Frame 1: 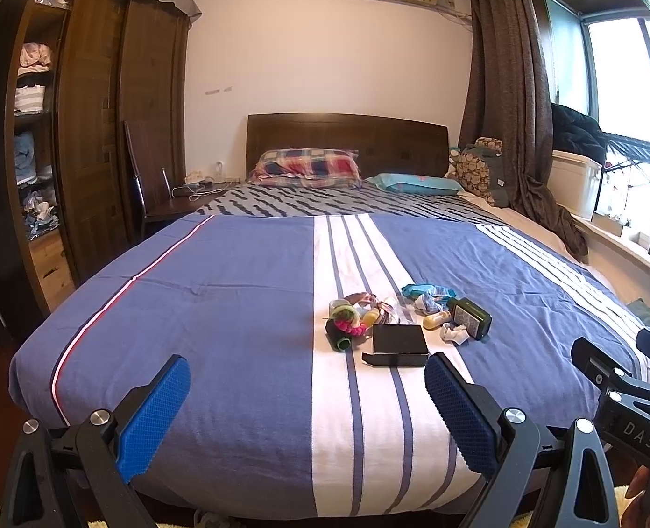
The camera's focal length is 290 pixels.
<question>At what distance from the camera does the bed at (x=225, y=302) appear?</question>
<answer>0.47 meters.</answer>
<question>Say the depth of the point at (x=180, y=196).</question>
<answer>1.72 meters.</answer>
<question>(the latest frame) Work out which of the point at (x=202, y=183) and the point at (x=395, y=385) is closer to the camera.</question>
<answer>The point at (x=395, y=385).</answer>
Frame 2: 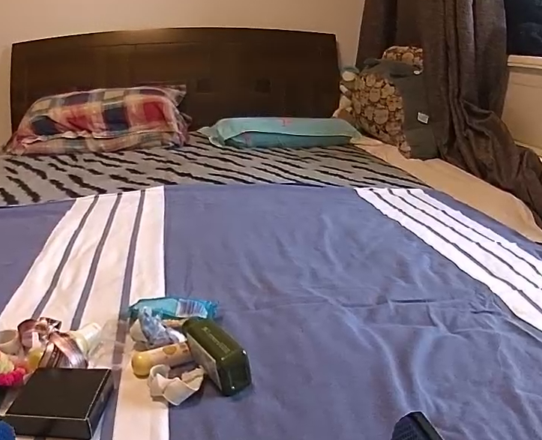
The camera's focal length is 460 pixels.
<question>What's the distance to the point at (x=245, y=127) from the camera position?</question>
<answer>1.66 meters.</answer>
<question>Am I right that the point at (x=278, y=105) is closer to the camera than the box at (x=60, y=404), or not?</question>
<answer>No.</answer>
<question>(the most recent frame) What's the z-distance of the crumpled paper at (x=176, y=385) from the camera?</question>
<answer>0.33 meters.</answer>
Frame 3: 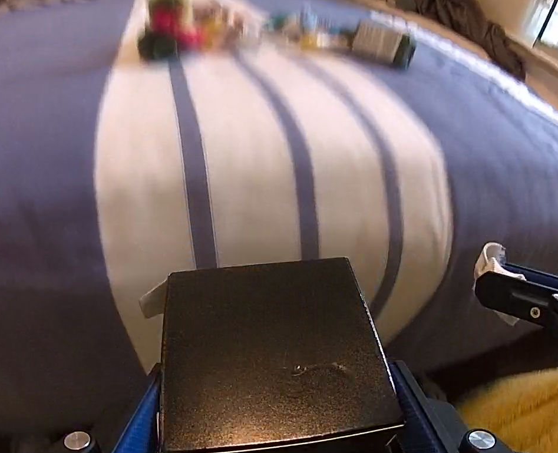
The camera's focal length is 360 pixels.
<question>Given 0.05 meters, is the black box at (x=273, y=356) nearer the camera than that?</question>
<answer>No.</answer>
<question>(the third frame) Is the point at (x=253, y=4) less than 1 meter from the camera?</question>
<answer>Yes.</answer>
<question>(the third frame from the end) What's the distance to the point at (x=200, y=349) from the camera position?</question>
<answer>0.35 meters.</answer>
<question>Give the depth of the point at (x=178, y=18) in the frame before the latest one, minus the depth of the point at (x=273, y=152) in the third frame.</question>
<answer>1.75 meters.</answer>
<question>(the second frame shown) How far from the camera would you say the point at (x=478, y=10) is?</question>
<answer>1.31 meters.</answer>
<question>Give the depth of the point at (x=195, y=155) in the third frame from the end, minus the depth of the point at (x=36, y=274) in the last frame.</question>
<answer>1.84 meters.</answer>
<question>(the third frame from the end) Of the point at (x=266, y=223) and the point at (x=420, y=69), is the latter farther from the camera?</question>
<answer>Yes.</answer>
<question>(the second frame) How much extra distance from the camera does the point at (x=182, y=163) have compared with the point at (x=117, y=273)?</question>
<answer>0.75 meters.</answer>
